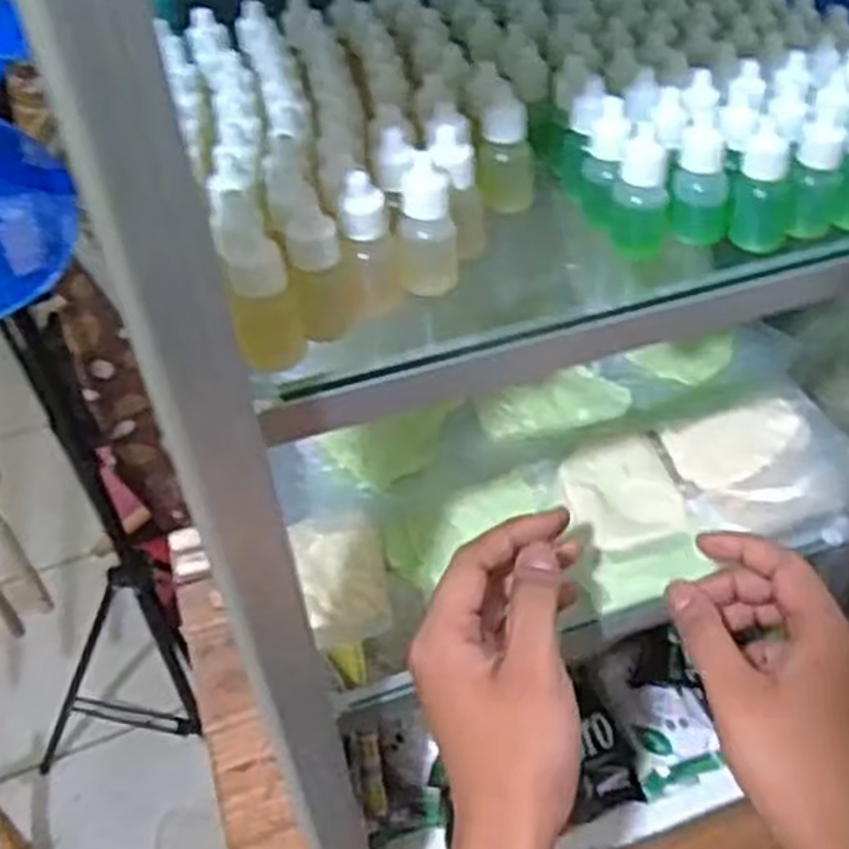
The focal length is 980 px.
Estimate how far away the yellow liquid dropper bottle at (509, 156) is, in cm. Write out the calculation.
Endpoints: (505, 83), (505, 214)
Real size ≈ 5.7 cm
Apparent size = 214 - 83 = 131 px
Depth = focal length * real size / apparent size = 980 * 5.7 / 131 = 42.6 cm
